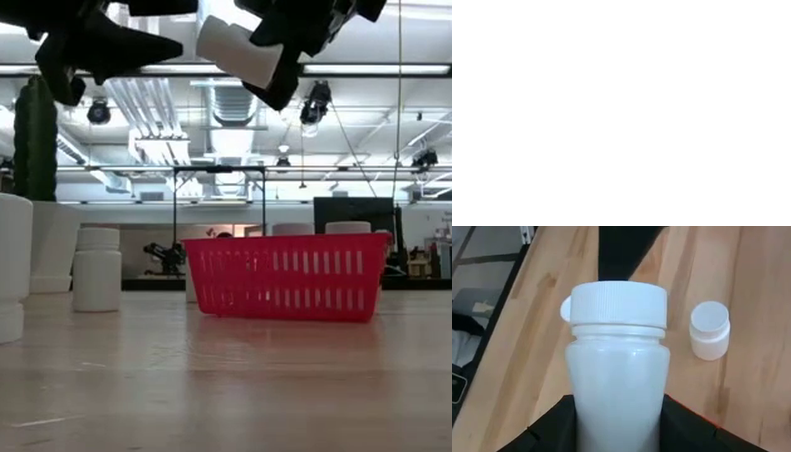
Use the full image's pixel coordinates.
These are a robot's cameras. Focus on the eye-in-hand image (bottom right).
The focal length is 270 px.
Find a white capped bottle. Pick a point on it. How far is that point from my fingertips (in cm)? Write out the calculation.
Where the fingertips would meet: pixel (622, 408), depth ≈ 10.9 cm
White capped bottle: pixel (617, 390), depth ≈ 8.3 cm
Ahead = object depth − fingertip depth = 8.3 − 10.9 = -2.6 cm
Right of the fingertips ≈ -0.4 cm
Down from the fingertips ≈ -1.0 cm
Straight-line distance = √(ahead² + right² + down²) = √((-2.6)² + (-0.4)² + (-1.0)²) = 2.8 cm
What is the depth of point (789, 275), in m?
0.321
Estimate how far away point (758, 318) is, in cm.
31.7
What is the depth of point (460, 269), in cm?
225.8
